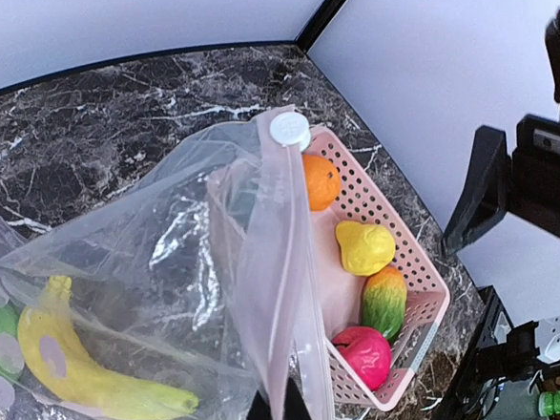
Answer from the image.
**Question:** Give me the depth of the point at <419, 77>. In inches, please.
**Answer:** Approximately 23.3 in.

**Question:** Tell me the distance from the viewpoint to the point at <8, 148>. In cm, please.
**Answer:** Roughly 28.0 cm.

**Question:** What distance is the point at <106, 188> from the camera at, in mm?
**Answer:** The depth is 327 mm.

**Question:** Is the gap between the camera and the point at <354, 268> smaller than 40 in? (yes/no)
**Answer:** yes

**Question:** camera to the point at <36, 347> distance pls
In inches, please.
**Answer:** Approximately 8.2 in.

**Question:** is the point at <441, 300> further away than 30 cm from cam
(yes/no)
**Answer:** yes

